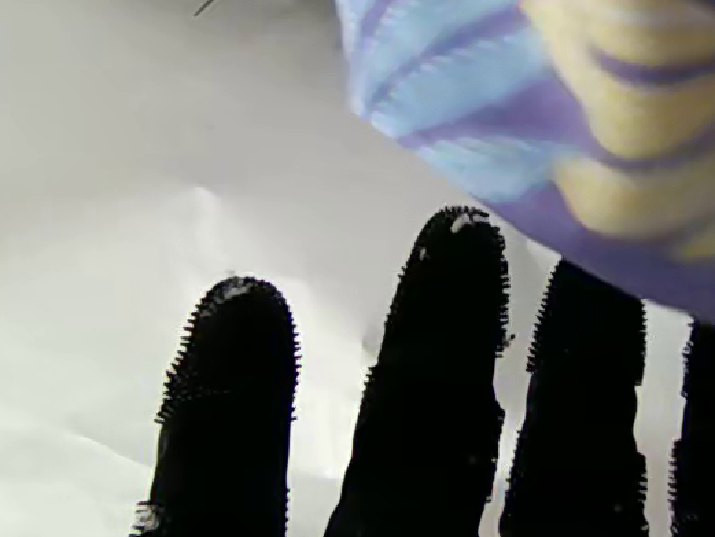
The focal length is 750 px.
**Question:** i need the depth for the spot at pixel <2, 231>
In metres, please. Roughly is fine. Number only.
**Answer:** 0.61

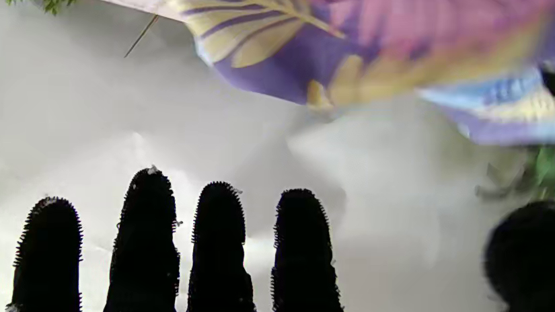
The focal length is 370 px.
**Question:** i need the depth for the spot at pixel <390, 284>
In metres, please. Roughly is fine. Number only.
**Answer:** 0.88

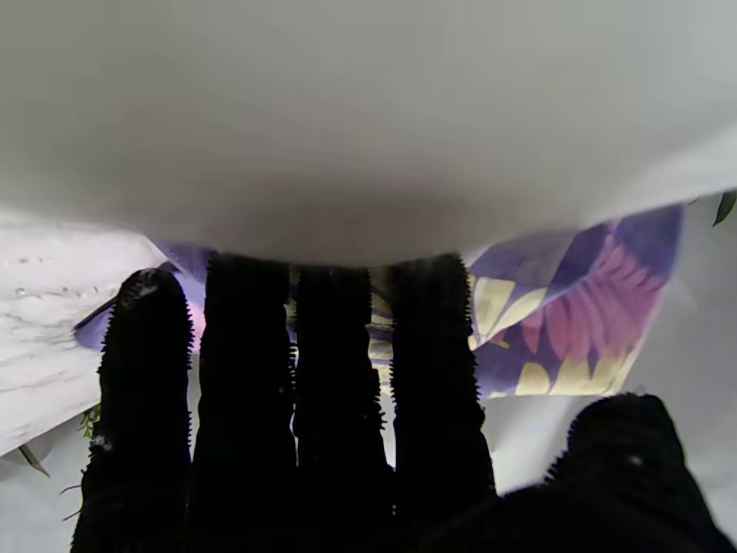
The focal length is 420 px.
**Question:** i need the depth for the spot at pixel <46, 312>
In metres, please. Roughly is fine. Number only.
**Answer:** 0.21

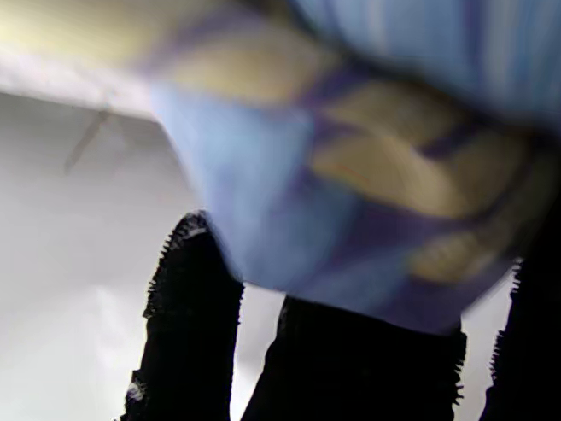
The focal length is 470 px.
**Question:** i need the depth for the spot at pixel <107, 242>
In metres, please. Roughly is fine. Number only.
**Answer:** 0.58

